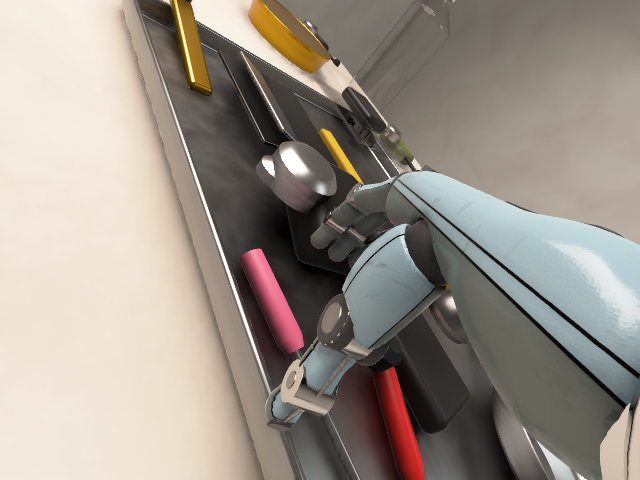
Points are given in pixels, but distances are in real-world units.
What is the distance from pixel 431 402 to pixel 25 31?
515mm

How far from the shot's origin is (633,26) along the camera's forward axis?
1697 millimetres

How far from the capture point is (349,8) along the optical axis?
7.540 ft

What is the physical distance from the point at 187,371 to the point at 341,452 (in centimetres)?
12.2

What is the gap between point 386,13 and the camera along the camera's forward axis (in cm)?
245.8

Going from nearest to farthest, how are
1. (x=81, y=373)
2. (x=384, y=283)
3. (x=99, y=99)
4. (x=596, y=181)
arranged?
(x=384, y=283)
(x=81, y=373)
(x=99, y=99)
(x=596, y=181)

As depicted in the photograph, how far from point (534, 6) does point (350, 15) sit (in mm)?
1249

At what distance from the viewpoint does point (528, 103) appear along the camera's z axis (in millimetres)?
2014

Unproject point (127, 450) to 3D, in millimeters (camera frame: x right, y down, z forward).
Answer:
(-100, 109, 157)

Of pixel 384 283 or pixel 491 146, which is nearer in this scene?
pixel 384 283

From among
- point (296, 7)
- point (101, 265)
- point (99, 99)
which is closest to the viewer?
point (101, 265)

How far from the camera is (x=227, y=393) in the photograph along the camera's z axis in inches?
8.08

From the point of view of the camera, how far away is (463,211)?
91 mm

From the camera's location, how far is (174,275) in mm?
232

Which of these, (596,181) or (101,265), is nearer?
(101,265)

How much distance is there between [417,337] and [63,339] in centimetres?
30.4

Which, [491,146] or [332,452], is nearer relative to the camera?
[332,452]

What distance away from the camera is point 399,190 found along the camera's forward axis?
136 mm

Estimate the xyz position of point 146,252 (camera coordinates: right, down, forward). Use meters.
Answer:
(-0.131, 0.009, 0.228)

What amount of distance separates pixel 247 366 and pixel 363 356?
10.8 cm

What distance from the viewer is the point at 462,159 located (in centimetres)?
228.0

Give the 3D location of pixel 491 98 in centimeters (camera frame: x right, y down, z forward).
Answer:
(122.5, -101.1, 216.2)

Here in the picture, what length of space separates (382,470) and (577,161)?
7.542 ft
